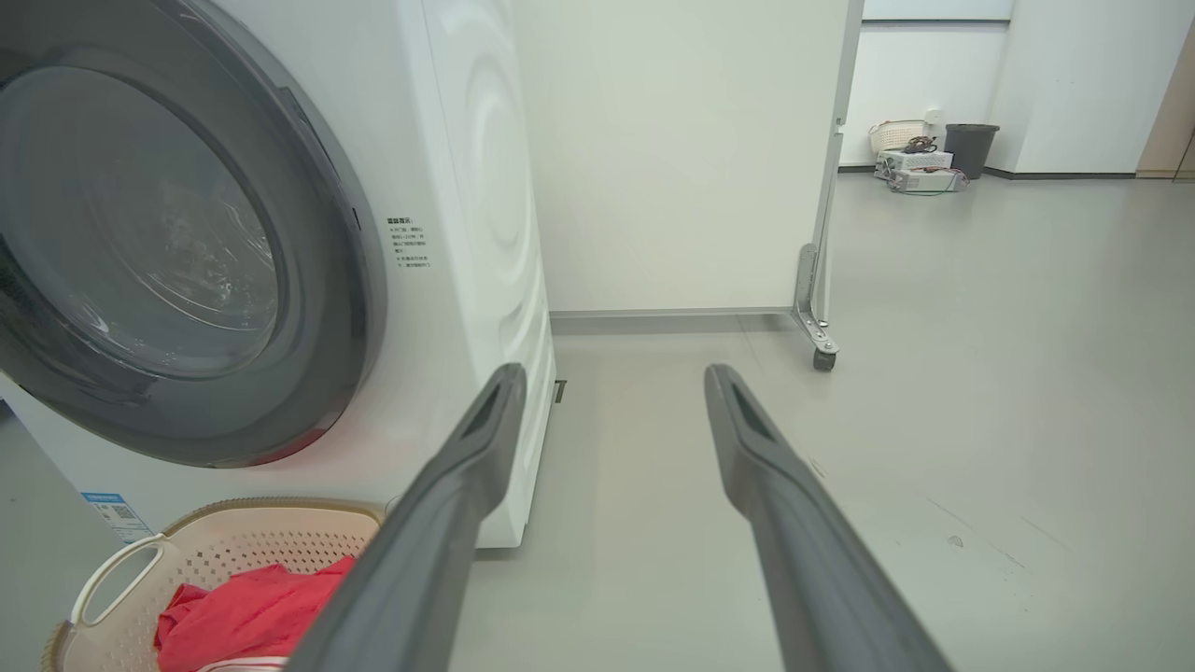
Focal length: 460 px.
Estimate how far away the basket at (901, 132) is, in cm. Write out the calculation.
Real span: about 35.5 cm
Edge pixels: (870, 139), (926, 128)
Span in pixels = sqrt((926 - 870)^2 + (139 - 128)^2) = 57 px
Depth = focal length * real span / span in pixels = 460 * 35.5 / 57 = 286.5 cm
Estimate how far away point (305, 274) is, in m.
0.399
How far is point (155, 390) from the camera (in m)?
0.479
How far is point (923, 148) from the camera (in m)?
2.837
